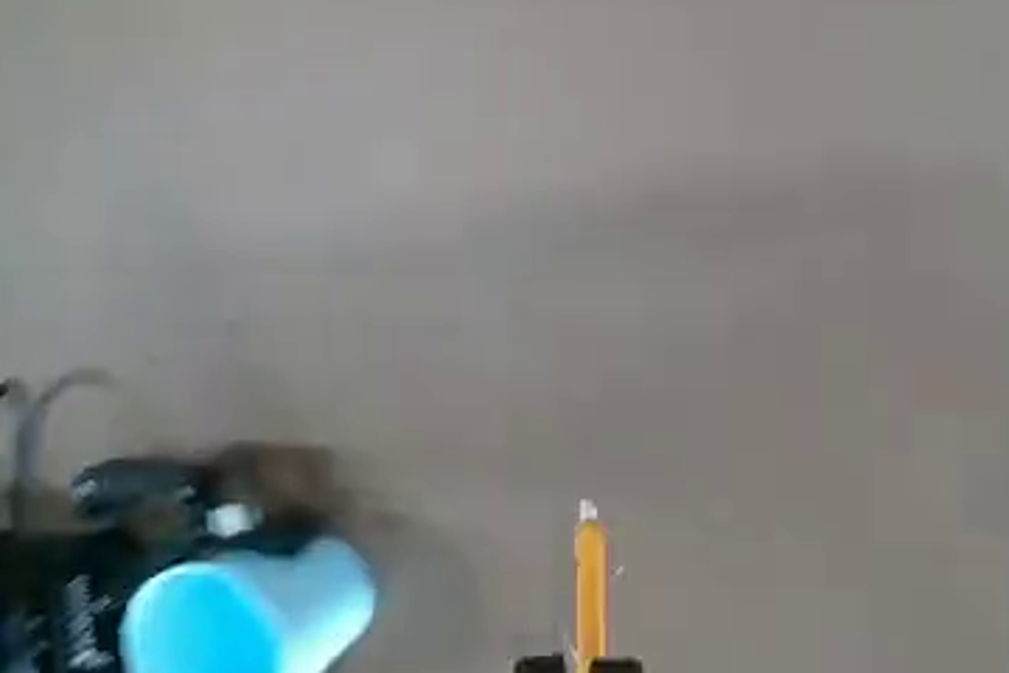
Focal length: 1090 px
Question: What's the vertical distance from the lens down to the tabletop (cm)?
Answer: 41.6

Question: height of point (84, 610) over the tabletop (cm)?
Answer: 7.2

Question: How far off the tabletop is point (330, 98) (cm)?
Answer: 0.0

